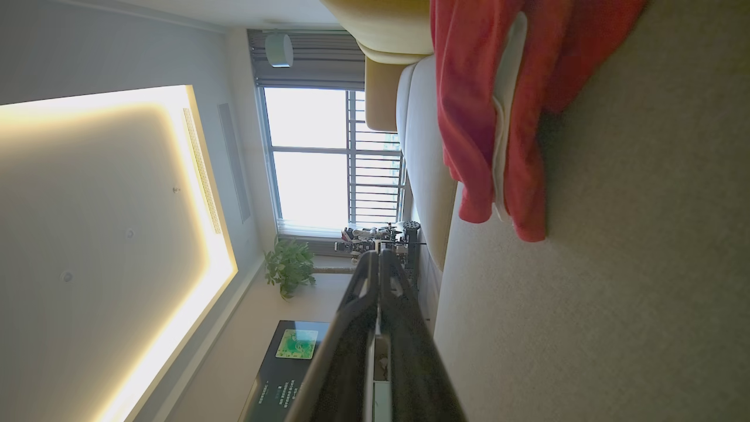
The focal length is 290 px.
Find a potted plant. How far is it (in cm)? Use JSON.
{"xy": [290, 266], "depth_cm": 394.3}
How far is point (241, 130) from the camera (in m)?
3.817
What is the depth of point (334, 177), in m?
4.419
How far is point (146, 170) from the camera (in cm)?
233.1
